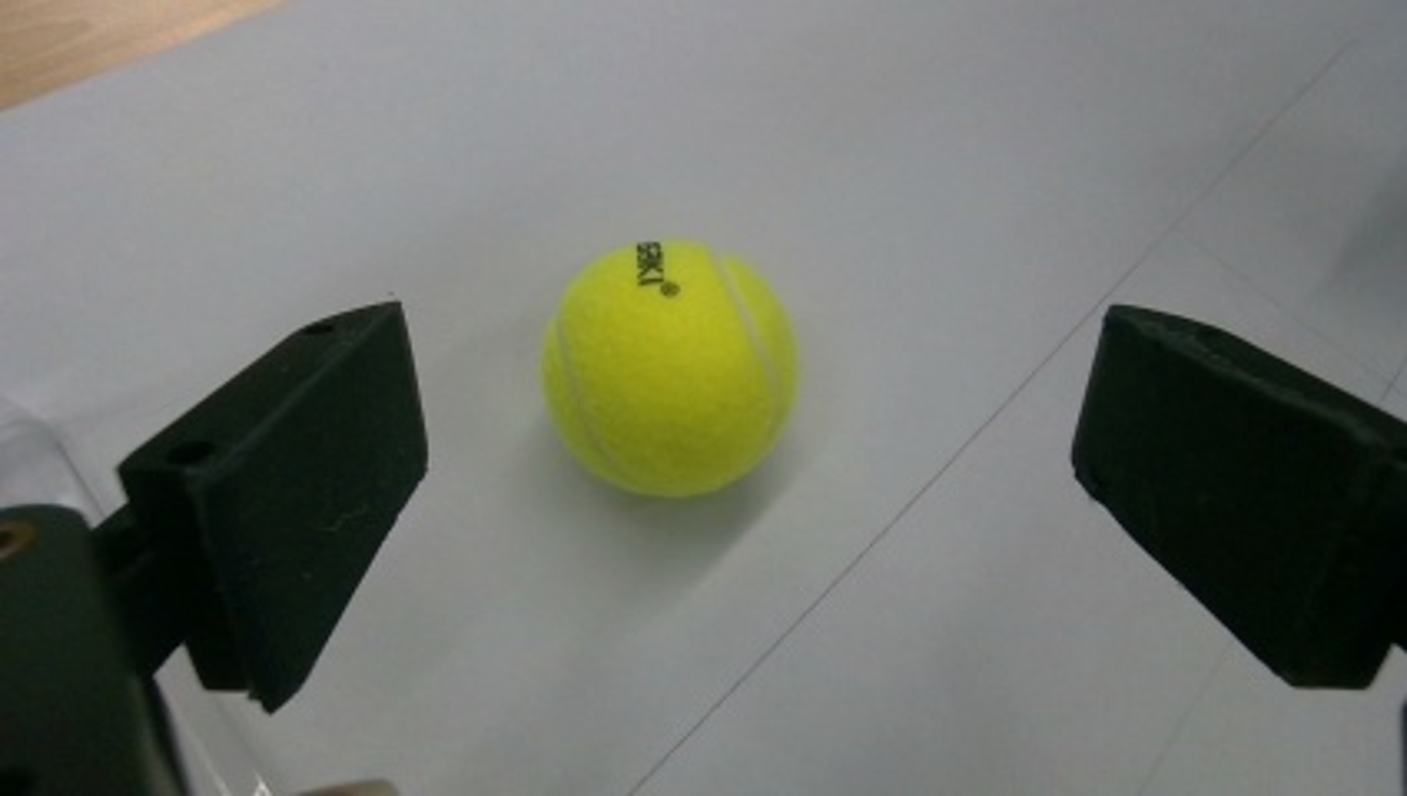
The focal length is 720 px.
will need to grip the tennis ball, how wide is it Around 2.5 inches across.
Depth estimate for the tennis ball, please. Depth: 6.3 inches.
